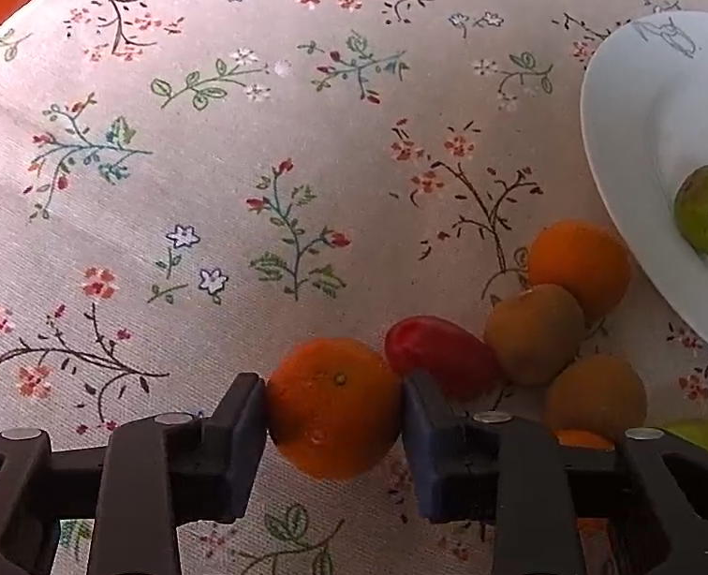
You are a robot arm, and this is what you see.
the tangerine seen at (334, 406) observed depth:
0.145 m.
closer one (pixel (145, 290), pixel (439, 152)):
Pixel (145, 290).
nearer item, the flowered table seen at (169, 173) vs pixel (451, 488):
Pixel (451, 488).
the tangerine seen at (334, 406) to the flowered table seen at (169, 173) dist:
0.113 m.
